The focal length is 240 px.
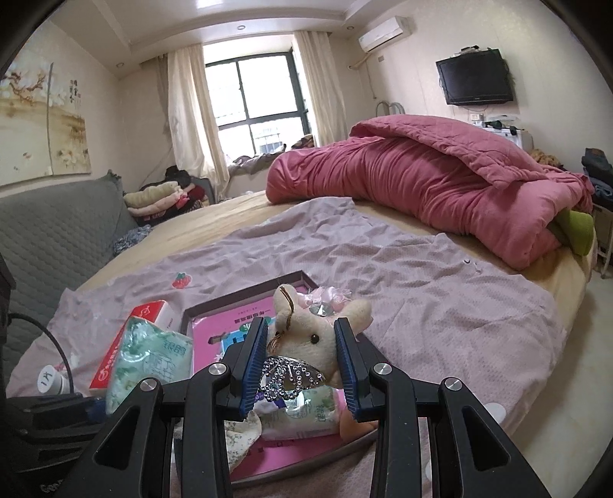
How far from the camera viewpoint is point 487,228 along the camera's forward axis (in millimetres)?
342

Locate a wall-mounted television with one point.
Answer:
[475, 77]

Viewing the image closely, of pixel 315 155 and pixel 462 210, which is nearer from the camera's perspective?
pixel 462 210

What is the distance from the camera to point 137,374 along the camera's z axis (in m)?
0.106

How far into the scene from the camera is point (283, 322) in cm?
11.0

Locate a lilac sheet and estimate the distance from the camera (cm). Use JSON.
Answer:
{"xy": [422, 299], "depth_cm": 30.7}

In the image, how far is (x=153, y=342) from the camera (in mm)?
127

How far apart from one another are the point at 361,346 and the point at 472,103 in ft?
8.135

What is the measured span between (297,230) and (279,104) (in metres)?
3.470

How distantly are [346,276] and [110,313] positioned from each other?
1.993 ft

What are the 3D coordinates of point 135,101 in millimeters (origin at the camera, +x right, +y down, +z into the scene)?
(-2117, -2043, 1897)

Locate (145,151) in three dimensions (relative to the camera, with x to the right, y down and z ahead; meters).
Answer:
(-1.922, -1.351, 2.179)

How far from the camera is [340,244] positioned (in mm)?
499

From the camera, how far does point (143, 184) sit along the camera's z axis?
220.6 centimetres

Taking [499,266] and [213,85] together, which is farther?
[213,85]

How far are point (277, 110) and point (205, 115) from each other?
1.427 m

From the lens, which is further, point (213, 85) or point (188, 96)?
point (213, 85)

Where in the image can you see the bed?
(215, 218)

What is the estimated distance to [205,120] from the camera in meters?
2.231

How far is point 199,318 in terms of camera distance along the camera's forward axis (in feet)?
1.215

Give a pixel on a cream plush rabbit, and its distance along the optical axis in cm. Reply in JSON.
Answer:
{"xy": [307, 337], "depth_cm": 11.0}

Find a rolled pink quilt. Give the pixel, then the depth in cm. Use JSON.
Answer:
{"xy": [422, 184], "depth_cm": 52.5}

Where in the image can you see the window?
(257, 100)
